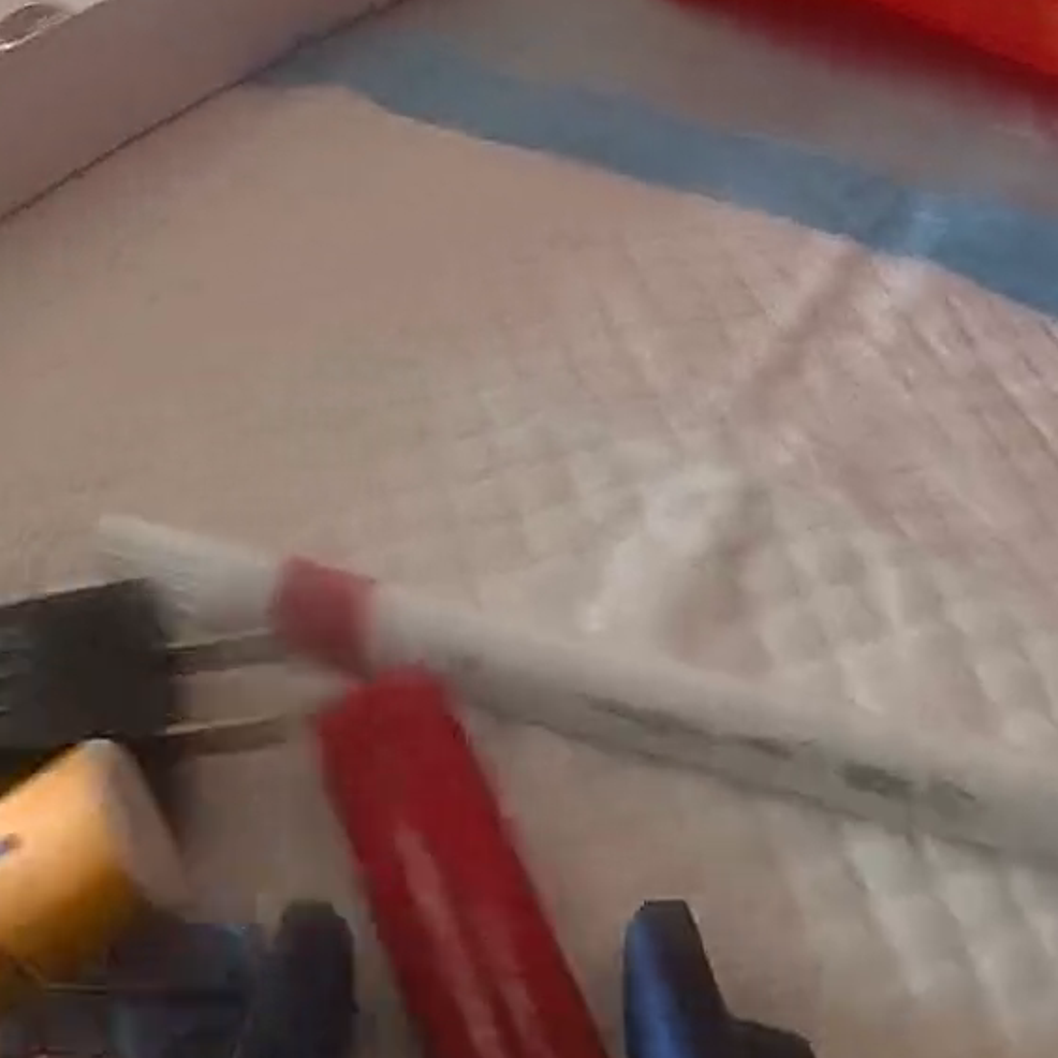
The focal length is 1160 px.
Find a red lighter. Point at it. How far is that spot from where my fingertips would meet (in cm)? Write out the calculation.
Where the fingertips would meet: at (496, 948), depth ≈ 12.9 cm
Red lighter: at (499, 1015), depth ≈ 11.2 cm
Forward = object depth - fingertip depth = 11.2 - 12.9 = -1.7 cm
Right of the fingertips ≈ 0.0 cm
Down from the fingertips ≈ 0.2 cm
Distance = √(forward² + right² + down²) = √((-1.7)² + 0.0² + 0.2²) = 1.7 cm
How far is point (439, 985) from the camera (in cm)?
11.5
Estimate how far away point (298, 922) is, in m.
0.114
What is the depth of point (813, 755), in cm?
14.0
